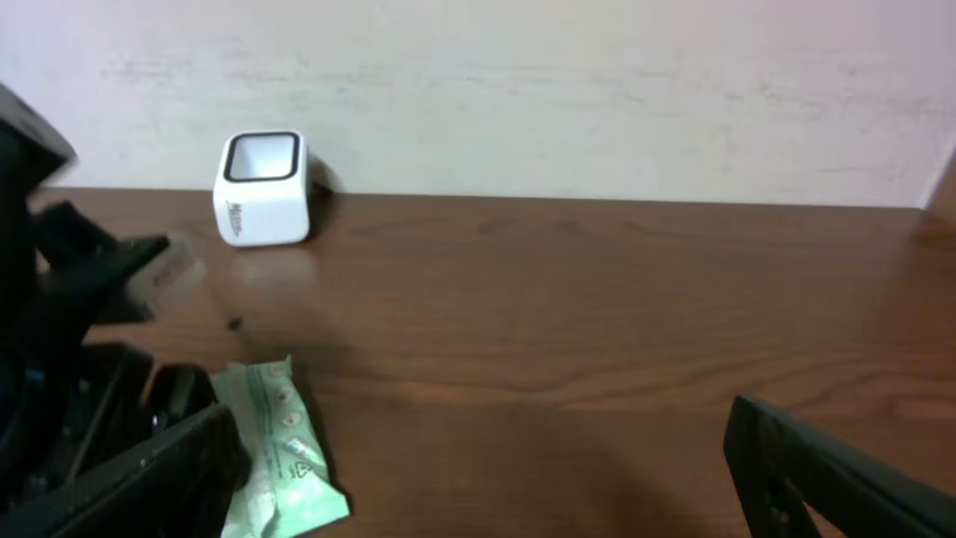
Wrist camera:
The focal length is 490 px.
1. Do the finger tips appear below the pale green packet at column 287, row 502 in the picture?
no
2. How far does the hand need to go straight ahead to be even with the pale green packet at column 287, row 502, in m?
0.095
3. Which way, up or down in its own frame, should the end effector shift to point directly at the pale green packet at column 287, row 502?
down
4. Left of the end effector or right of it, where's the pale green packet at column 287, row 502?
left
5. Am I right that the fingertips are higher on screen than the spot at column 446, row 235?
no
